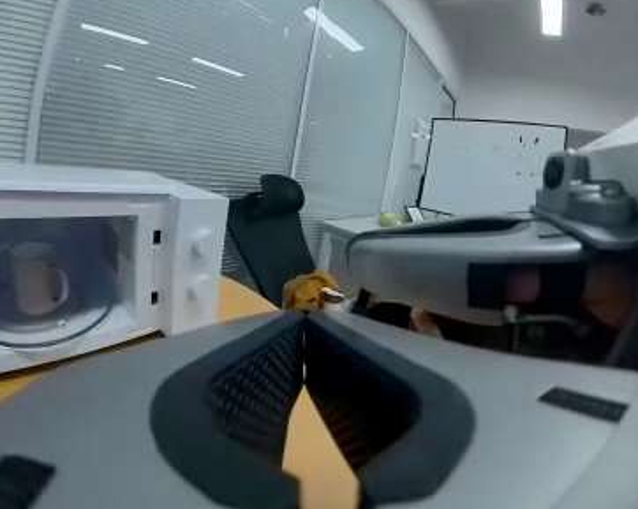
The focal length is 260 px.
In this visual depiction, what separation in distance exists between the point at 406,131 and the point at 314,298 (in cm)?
187.6

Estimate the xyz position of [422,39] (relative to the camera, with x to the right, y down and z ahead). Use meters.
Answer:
(1.080, -2.044, 1.981)

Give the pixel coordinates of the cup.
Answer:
(36, 279)

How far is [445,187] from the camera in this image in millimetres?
2328

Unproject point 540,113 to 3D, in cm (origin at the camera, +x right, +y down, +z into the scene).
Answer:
(315.9, -175.0, 278.5)

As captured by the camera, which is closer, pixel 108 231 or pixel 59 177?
pixel 59 177

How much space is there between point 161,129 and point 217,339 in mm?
953

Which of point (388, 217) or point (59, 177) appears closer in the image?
point (59, 177)

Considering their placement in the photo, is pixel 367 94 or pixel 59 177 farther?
pixel 367 94

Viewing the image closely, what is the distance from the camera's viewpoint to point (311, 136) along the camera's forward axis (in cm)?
131.3

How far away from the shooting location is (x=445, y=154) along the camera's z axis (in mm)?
2272

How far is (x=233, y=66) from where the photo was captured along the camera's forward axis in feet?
2.77

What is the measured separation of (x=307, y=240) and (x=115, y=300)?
1.23 metres

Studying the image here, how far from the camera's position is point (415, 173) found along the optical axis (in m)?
2.58

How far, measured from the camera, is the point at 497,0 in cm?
191.0

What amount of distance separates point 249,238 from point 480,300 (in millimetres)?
936

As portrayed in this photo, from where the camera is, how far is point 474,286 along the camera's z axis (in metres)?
0.10

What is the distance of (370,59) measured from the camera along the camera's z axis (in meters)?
1.48
